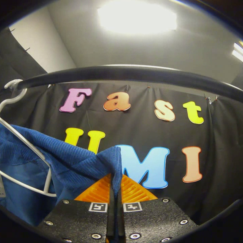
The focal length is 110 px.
- the spot at [136, 137] vs the spot at [41, 93], which is further away
- the spot at [41, 93]
- How much distance separates the camera from the spot at [195, 166]?
- 51.7 cm
- What's the distance between the spot at [107, 124] and the spot at [170, 145]?
- 45.8 cm
- What's the camera depth reading for the spot at [80, 122]?
- 77.5 cm
